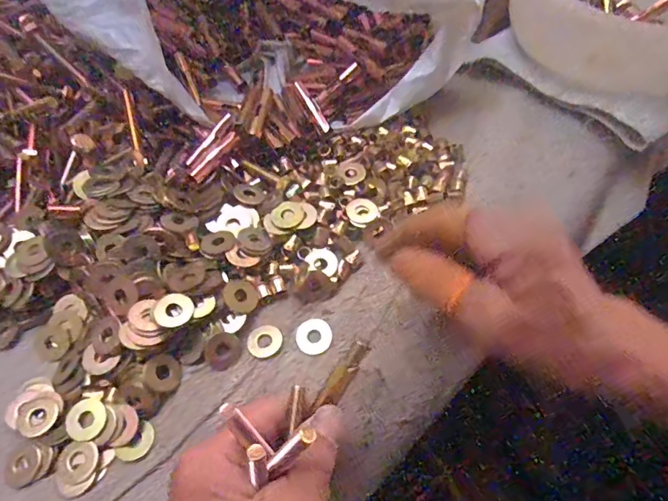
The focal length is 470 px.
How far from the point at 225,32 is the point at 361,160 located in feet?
0.51

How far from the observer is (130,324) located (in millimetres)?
250

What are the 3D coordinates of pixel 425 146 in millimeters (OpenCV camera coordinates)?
(67, -75, 338)

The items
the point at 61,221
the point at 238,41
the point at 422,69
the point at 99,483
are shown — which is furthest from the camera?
the point at 238,41

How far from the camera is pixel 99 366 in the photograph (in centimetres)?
26.0

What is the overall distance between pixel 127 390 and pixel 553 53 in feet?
1.15

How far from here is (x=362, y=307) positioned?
0.28m

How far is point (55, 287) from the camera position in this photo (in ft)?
0.93

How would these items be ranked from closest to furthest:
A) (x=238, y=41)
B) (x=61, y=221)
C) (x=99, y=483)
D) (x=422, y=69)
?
(x=99, y=483) → (x=61, y=221) → (x=422, y=69) → (x=238, y=41)

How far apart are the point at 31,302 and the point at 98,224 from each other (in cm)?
6.4

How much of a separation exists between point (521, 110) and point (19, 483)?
0.39 m

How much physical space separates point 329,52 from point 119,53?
0.15 m

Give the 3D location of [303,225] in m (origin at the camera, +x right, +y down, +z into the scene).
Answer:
(-0.019, -0.016, 0.295)

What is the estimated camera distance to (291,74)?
0.35 meters

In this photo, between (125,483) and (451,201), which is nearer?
(125,483)

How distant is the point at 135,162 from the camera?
0.31 meters

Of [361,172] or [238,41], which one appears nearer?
[361,172]

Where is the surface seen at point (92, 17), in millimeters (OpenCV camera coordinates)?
(-154, -149, 296)

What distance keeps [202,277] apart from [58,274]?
0.09 m

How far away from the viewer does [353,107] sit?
0.34 m

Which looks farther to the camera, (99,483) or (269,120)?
(269,120)

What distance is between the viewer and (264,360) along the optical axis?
10.60 inches

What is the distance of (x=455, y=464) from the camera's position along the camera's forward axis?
0.28 meters
